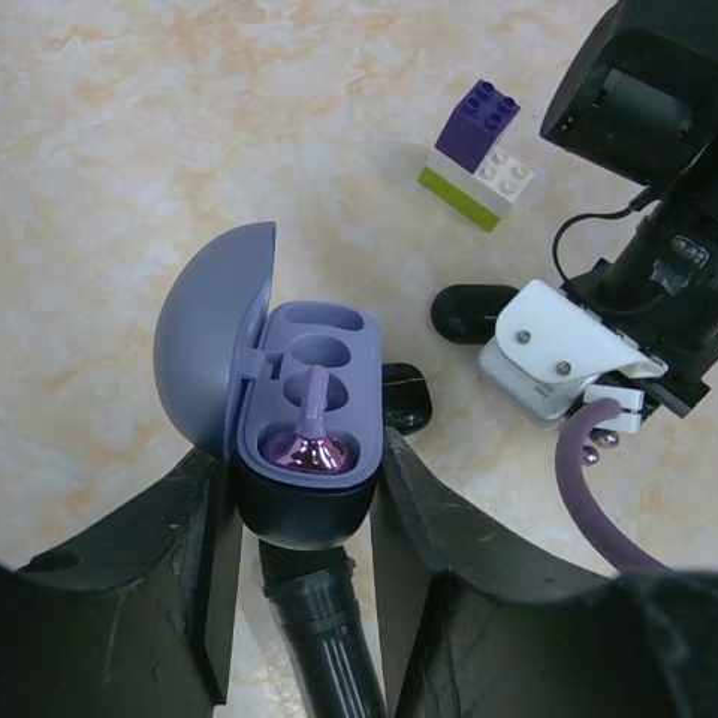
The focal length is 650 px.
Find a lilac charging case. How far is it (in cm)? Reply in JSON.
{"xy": [238, 355], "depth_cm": 12.6}
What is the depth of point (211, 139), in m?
0.452
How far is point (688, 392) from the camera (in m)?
0.280
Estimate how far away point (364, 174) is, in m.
0.459
